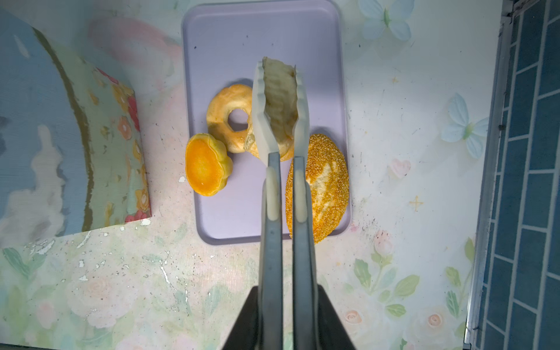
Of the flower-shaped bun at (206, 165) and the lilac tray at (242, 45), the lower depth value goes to the flower-shaped bun.
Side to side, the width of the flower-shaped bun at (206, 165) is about 7.1 centimetres.
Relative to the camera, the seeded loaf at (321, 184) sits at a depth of 28.6 centimetres.
